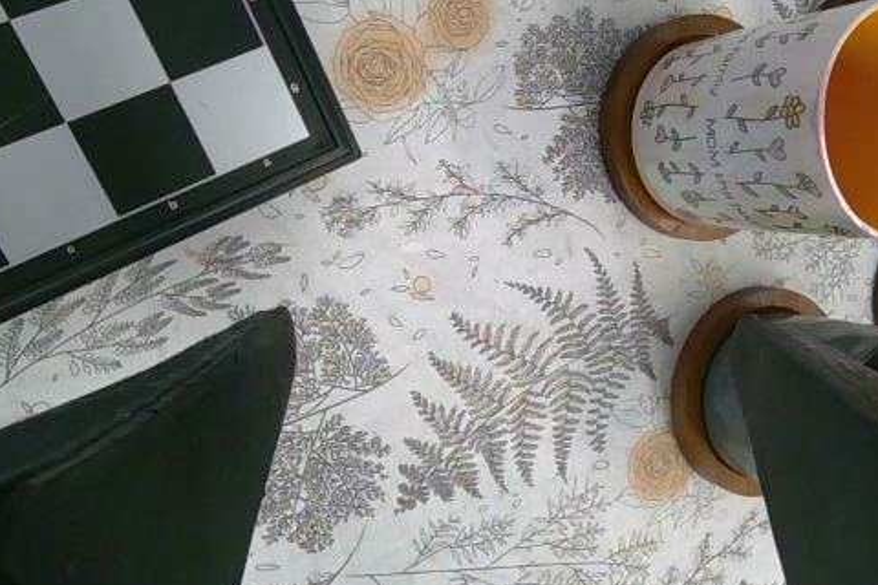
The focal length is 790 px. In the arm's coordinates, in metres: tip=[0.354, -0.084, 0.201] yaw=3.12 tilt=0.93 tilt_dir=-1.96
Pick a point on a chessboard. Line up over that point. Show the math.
Chessboard: pixel (41, 94)
Where the gripper would land: (323, 274)
Offset right in the picture ≈ -0.095 m
Offset up in the picture ≈ 0.063 m
Picture right, in the arm's axes = (cos(yaw), sin(yaw)) = (cos(3.12), sin(3.12)) = (-1.000, 0.022)
Picture up, in the arm's axes = (-sin(yaw), cos(yaw)) = (-0.022, -1.000)
Move = offset right × picture right + offset up × picture up = -0.095 × (-1.000, 0.022) + 0.063 × (-0.022, -1.000) = (0.094, -0.065) m
Goal = tip + move = (0.354, -0.084) + (0.094, -0.065) = (0.448, -0.149) m
Distance to move = √(0.094² + (-0.065)²) = 0.114 m
Lined up before moving (within 0.02 m)? 0.114 ≥ 0.02, so no
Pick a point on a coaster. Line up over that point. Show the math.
Coaster: pixel (697, 443)
Where the gripper would land: (323, 274)
Offset right in the picture ≈ 0.184 m
Offset up in the picture ≈ -0.090 m
Picture right, in the arm's axes = (cos(yaw), sin(yaw)) = (cos(3.12), sin(3.12)) = (-1.000, 0.022)
Picture up, in the arm's axes = (-sin(yaw), cos(yaw)) = (-0.022, -1.000)
Move = offset right × picture right + offset up × picture up = 0.184 × (-1.000, 0.022) + (-0.090) × (-0.022, -1.000) = (-0.182, 0.094) m
Goal = tip + move = (0.354, -0.084) + (-0.182, 0.094) = (0.172, 0.010) m
Distance to move = √((-0.182)² + 0.094²) = 0.205 m
Lined up before moving (within 0.02 m)? 0.205 ≥ 0.02, so no
